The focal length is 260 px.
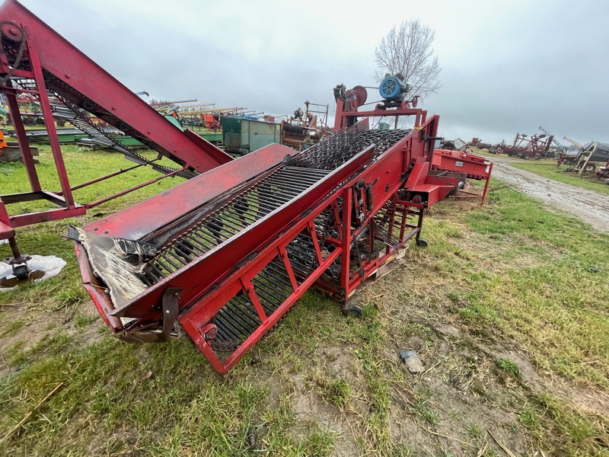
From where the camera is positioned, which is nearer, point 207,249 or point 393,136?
point 207,249

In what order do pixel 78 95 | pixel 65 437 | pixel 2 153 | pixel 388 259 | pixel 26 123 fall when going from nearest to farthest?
pixel 65 437
pixel 78 95
pixel 388 259
pixel 2 153
pixel 26 123

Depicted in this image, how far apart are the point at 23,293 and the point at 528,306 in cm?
550

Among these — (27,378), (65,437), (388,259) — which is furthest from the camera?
(388,259)

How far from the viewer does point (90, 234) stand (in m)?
1.93

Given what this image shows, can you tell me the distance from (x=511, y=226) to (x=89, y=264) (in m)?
7.04

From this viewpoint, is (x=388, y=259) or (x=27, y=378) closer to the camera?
(x=27, y=378)

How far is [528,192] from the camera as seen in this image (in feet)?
30.4

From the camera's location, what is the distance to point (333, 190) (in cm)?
225

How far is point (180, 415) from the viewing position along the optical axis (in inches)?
67.4

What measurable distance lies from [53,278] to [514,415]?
4630 millimetres

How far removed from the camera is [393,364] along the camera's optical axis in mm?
2217

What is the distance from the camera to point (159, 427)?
1664 mm

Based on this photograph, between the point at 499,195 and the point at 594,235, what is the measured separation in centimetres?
321

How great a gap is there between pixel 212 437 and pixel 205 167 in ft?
9.58

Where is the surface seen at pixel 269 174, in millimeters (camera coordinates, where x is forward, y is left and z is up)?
(2908, 395, 607)

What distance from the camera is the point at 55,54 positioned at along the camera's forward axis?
91.0 inches

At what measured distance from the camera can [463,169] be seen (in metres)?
6.68

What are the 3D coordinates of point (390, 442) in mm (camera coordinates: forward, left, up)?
(1653, -548, -1355)

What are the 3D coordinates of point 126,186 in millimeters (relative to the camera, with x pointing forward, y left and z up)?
(6977, 4758, 1111)

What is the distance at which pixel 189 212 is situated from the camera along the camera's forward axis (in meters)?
2.42

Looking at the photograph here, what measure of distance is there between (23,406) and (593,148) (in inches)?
971

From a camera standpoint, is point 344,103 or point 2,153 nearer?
point 344,103
